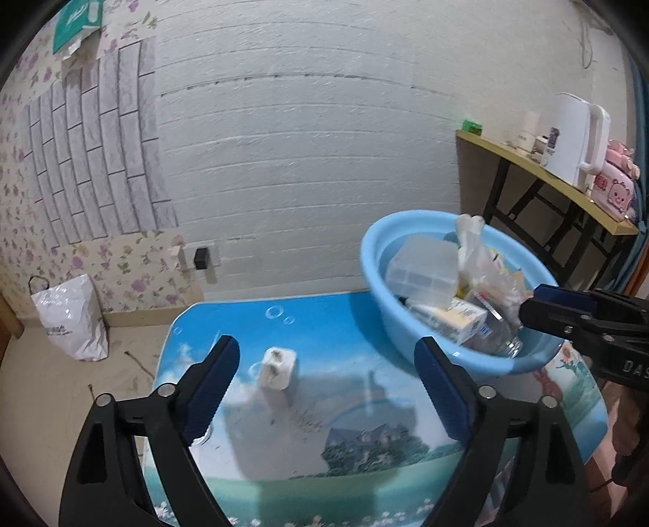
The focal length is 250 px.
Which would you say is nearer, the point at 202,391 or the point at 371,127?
the point at 202,391

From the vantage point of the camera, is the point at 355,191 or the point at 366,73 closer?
the point at 366,73

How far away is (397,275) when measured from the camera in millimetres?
197

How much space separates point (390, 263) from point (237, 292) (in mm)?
778

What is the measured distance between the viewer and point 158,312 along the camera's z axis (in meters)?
0.841

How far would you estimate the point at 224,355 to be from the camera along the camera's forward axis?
0.094 meters

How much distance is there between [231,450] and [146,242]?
0.748m

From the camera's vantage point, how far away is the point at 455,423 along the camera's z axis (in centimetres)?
6.5

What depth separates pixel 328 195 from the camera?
0.714 metres

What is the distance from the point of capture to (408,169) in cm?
70.5

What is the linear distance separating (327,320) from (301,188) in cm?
49.6

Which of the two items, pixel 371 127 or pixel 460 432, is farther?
pixel 371 127

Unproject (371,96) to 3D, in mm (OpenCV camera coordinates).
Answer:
(122, -468, 540)

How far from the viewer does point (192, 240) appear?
0.699m

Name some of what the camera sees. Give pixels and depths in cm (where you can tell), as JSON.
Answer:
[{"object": "white kettle", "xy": [576, 138]}, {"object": "white plug adapter", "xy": [277, 368], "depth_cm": 19.1}, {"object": "white plastic bag", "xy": [69, 320]}, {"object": "black plug", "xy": [201, 258], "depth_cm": 69.4}, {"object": "pink box", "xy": [615, 191]}, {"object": "picture-printed table", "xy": [345, 414], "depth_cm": 20.1}]

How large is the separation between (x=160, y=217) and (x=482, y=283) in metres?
0.792

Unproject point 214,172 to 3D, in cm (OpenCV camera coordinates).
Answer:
(-30.2, -26.8, 58.8)

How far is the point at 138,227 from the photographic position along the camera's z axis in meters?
0.616
